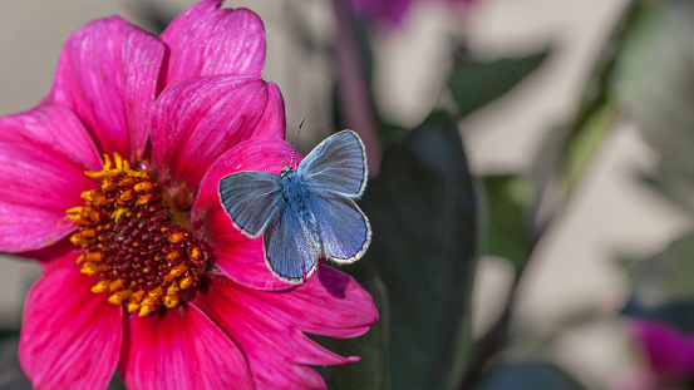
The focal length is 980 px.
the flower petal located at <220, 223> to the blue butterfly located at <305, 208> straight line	0.02 m
